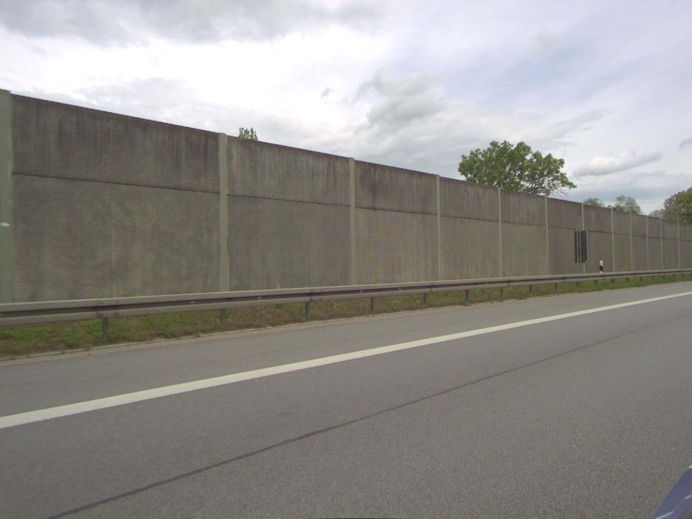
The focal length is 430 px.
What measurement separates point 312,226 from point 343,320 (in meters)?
3.16

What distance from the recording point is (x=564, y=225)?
21019 mm

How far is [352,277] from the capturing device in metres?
12.7

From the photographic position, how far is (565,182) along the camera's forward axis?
48.3 metres

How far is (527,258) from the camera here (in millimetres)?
18899

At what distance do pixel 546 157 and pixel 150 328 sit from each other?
166 ft

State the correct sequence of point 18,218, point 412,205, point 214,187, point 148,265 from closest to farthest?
point 18,218, point 148,265, point 214,187, point 412,205

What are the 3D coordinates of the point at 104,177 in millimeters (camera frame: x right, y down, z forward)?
(-4858, -1580, 8780)

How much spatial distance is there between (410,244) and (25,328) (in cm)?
1036

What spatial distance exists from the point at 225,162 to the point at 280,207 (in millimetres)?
1766

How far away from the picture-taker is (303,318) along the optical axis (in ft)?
30.8

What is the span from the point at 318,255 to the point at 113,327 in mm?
5609

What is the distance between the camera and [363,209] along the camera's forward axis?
13.1 m

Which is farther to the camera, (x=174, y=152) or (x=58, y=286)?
(x=174, y=152)

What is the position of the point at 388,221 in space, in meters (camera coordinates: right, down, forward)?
(1.35, -1.17, 13.65)

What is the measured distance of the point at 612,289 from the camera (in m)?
18.7

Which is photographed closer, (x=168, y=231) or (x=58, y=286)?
(x=58, y=286)

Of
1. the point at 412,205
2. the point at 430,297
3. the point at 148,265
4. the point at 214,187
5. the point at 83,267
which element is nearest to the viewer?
the point at 83,267

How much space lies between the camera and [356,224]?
1289 cm

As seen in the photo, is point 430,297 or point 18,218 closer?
point 18,218

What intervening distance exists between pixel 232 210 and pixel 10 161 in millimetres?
4197

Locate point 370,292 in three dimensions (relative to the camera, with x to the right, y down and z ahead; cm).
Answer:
(61, 76, 1040)

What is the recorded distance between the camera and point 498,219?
17.6m
